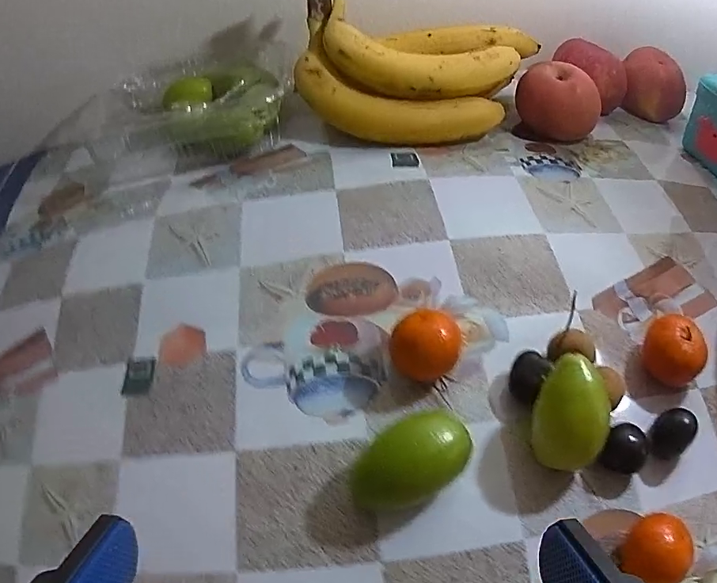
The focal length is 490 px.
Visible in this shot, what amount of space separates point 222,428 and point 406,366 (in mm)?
99

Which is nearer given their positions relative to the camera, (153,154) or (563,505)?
(563,505)

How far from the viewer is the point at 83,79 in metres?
0.427

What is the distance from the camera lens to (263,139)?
39.8 centimetres

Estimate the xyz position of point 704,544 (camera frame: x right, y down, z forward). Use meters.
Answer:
(0.180, 0.117, 0.176)

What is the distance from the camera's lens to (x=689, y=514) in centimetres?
18.8

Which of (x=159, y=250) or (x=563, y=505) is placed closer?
(x=563, y=505)

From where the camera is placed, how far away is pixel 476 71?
35.1 cm

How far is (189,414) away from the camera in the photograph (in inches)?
9.51

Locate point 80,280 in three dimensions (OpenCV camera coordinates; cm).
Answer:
(-19.7, -1.4, 30.7)

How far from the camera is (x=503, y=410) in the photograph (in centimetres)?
23.4

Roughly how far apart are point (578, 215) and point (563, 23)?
26.3 cm

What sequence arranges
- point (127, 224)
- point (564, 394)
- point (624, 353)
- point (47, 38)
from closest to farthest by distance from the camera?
point (564, 394)
point (624, 353)
point (127, 224)
point (47, 38)

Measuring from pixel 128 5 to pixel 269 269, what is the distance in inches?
13.26

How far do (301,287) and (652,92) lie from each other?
1.308 ft

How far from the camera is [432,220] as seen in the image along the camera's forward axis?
0.317 m

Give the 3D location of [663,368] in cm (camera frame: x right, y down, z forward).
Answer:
(16.5, 3.4, 22.4)

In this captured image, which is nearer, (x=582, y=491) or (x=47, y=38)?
(x=582, y=491)

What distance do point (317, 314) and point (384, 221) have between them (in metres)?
0.082

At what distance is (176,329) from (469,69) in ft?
0.945

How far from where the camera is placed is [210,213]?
33.7 centimetres

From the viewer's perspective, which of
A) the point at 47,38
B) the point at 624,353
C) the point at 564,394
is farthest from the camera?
the point at 47,38

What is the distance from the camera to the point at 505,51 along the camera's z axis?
1.182 feet
